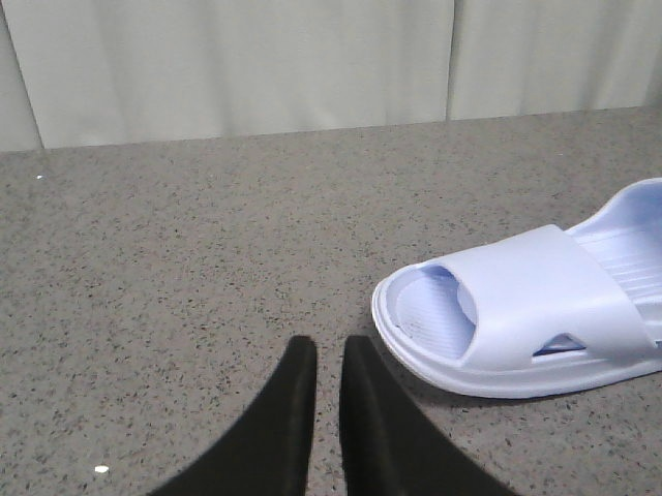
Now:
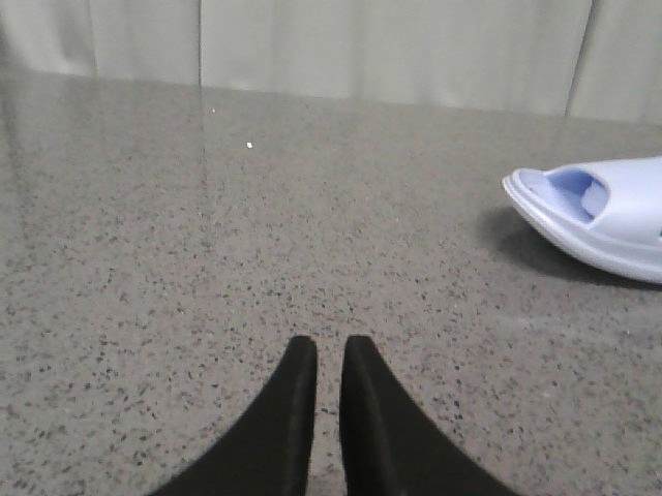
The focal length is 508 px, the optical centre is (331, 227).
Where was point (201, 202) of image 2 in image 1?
[36, 377]
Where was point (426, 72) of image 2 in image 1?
[298, 96]
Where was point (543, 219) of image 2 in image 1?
[414, 360]
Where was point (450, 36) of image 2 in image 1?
[316, 56]
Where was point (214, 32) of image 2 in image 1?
[43, 88]
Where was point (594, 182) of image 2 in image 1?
[462, 289]
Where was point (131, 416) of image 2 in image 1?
out of view
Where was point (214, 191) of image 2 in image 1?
[54, 352]
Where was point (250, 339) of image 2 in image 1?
out of view
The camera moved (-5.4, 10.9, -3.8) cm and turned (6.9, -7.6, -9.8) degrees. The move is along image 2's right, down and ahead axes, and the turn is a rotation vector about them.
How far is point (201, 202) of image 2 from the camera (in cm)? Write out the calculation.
Same point in image 1: (36, 377)
Lens distortion: small
Corrected for the turn = (36, 377) rotated by (-6.9, 7.6, 9.8) degrees = (86, 387)
Shift in y = 387 − 202 = 185 px
Pixels from centre = 387 − 227 = 160 px
Depth = (focal length × move down − pixels from centre × move ahead) / shift = (508 × 10.9 − 160 × (-3.8)) / 185 = (5537.2 − (-608)) / 185 = 6145.2 / 185 = 33.2 cm
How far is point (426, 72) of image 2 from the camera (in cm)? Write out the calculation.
Same point in image 1: (298, 96)
Lens distortion: small
Corrected for the turn = (298, 96) rotated by (-6.9, 7.6, 9.8) degrees = (382, 161)
Shift in y = 161 − 72 = 89 px
Pixels from centre = 161 − 227 = -66 px
Depth = (focal length × move down − pixels from centre × move ahead) / shift = (508 × 10.9 − (-66) × (-3.8)) / 89 = (5537.2 − 250.8) / 89 = 5286.4 / 89 = 59.4 cm
